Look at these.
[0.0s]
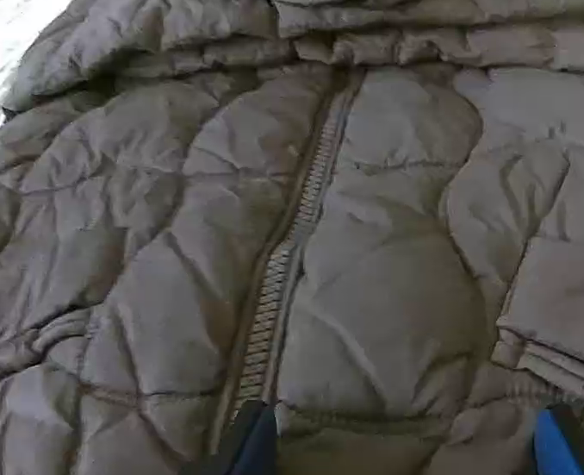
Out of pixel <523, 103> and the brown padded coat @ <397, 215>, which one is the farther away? pixel <523, 103>
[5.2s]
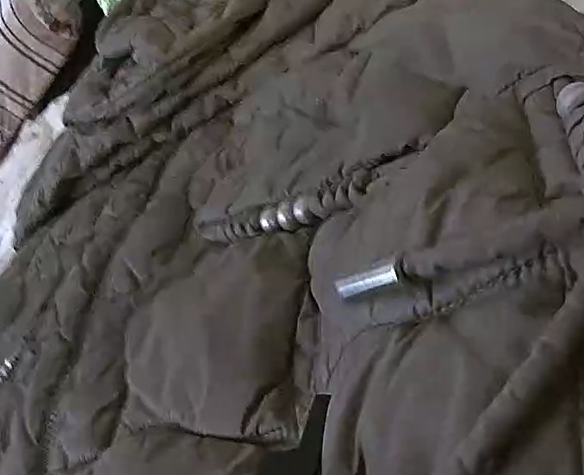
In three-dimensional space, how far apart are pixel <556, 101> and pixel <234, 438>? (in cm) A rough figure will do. about 14 centimeters
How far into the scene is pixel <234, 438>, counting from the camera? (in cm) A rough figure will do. about 15 centimeters
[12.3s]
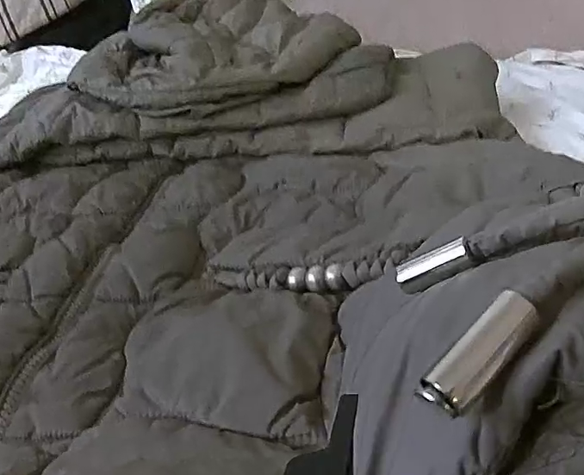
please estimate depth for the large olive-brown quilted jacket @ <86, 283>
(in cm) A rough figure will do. about 27 centimeters
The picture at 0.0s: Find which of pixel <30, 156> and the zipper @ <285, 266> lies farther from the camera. pixel <30, 156>
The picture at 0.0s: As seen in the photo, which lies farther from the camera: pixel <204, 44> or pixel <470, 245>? pixel <204, 44>
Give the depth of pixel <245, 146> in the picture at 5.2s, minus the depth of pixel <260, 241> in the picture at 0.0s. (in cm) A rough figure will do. 14 centimeters
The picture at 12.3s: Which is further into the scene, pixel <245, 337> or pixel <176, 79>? pixel <176, 79>
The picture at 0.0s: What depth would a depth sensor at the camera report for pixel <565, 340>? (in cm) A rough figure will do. about 11 centimeters
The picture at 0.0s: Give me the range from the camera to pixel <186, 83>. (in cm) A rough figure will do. about 25 centimeters
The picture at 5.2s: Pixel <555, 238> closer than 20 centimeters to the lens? yep
